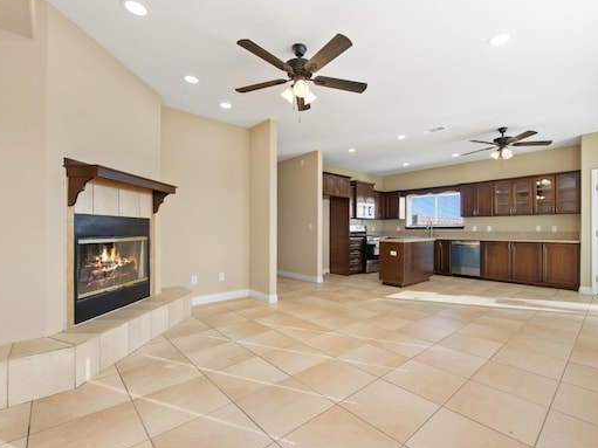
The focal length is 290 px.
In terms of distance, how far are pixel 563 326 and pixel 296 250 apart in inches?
189

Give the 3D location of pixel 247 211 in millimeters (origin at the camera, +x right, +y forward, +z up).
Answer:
(-843, 5048, 207)

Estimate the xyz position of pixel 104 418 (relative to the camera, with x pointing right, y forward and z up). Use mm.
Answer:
(-1157, 1821, -1173)

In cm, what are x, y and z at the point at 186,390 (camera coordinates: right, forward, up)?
(-78, 210, -118)

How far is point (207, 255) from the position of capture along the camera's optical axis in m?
4.61

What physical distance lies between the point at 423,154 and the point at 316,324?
4976 millimetres

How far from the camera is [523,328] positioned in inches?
124

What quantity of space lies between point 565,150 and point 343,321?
599cm

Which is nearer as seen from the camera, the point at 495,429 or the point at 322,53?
the point at 495,429

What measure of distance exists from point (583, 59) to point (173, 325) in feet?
17.1

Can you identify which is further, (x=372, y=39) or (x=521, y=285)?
(x=521, y=285)

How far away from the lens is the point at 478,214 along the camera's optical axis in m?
6.74

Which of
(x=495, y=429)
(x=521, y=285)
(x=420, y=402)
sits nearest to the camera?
(x=495, y=429)

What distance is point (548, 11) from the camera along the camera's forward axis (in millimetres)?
2192

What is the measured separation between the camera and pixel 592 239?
4725 millimetres

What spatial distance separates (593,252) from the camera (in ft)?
15.4

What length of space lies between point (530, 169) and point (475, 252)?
2145 millimetres

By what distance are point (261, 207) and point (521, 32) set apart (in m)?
3.70

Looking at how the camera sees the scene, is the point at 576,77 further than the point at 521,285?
No

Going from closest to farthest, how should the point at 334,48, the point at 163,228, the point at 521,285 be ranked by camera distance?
the point at 334,48, the point at 163,228, the point at 521,285

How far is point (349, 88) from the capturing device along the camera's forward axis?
2842 millimetres

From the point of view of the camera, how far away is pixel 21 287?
7.58ft

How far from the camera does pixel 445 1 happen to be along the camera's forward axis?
2179 millimetres
